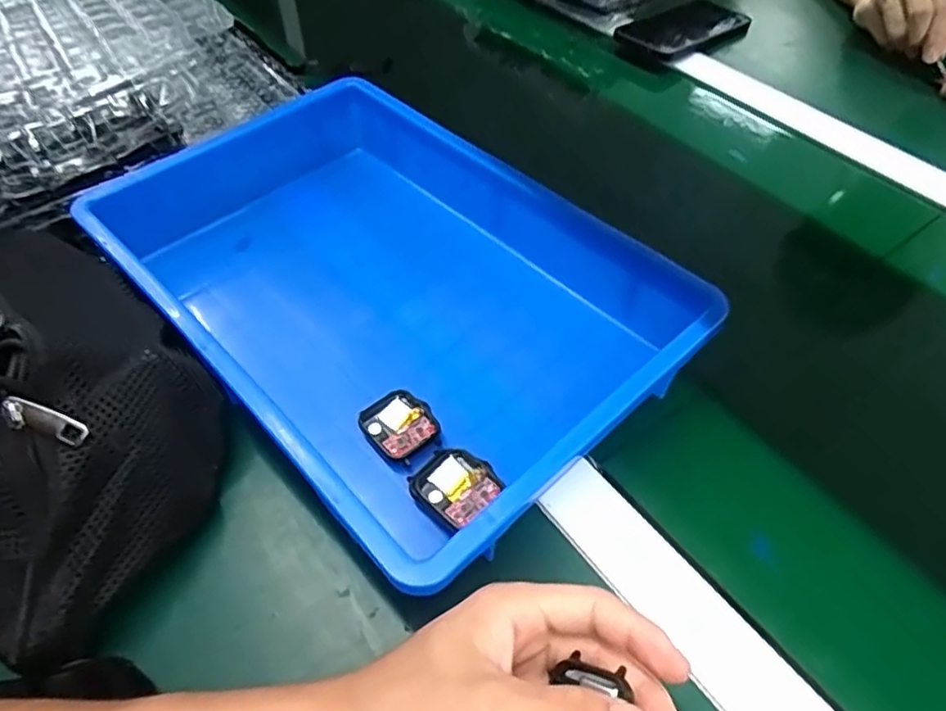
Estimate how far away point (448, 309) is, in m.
0.394
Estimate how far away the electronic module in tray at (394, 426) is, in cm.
38.4
